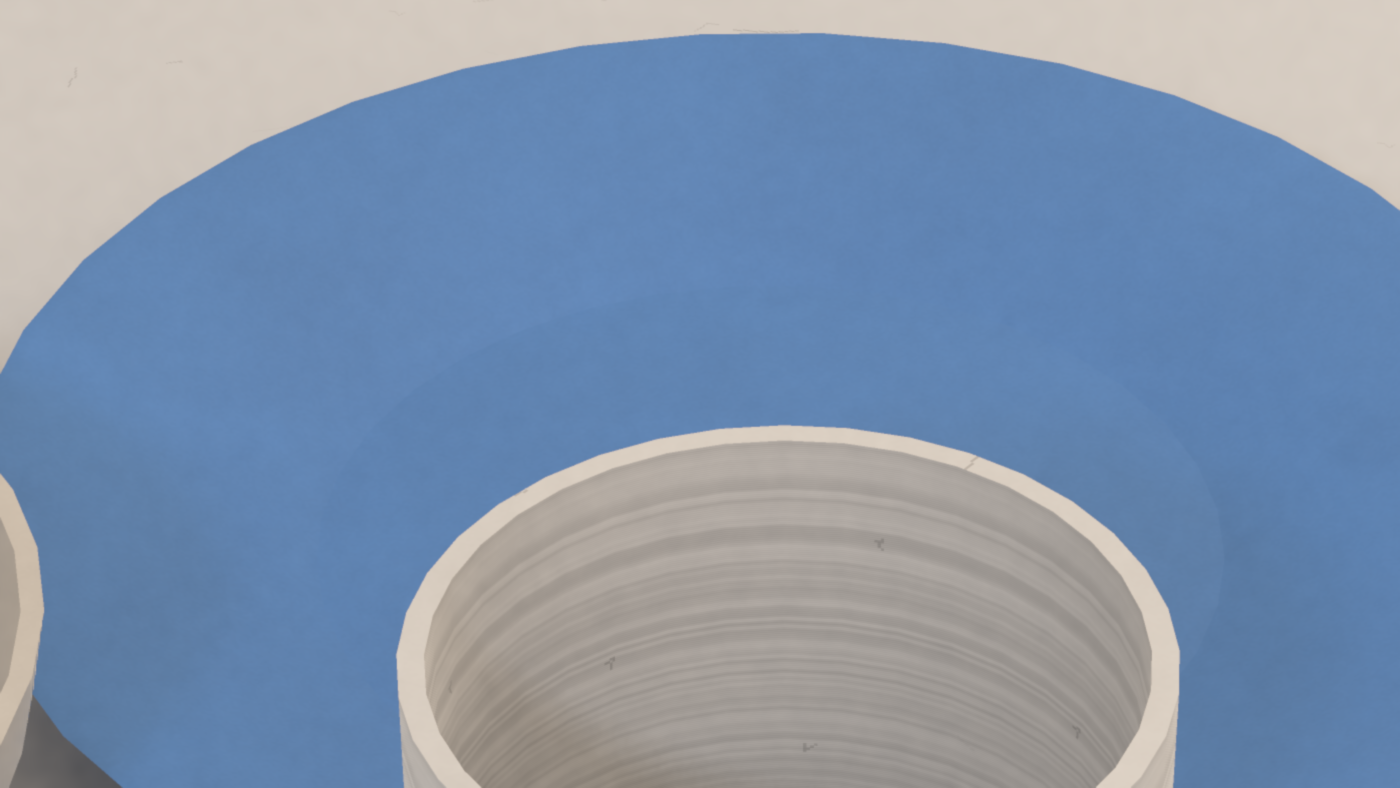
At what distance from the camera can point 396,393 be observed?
0.734m

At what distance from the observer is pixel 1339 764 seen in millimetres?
636

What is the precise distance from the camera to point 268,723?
0.656 m

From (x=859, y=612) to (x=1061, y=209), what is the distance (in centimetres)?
22.0

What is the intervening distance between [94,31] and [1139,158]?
7.76 inches

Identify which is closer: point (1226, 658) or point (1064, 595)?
point (1064, 595)

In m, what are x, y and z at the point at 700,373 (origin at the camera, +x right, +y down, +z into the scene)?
(0.000, -0.003, 0.738)

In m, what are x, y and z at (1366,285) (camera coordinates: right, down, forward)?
(0.105, -0.017, 0.732)

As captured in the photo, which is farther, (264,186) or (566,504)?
(264,186)

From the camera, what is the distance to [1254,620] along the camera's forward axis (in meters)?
0.681

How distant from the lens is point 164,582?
2.235 feet

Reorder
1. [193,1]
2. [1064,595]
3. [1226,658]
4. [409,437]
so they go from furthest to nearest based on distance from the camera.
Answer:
[193,1], [409,437], [1226,658], [1064,595]

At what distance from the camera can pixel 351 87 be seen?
81.9 cm

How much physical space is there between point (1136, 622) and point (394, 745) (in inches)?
6.81

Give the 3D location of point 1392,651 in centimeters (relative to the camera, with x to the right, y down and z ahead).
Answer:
(9.9, 3.7, 66.1)

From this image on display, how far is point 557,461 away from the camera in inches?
28.31

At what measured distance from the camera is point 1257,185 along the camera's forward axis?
0.754 metres

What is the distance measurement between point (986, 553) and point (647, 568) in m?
0.040

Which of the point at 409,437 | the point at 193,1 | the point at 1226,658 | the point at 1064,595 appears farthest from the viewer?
the point at 193,1

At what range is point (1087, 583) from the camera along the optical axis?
20.74 inches

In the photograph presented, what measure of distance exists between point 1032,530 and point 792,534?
0.103 ft

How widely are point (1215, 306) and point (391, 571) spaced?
0.142m
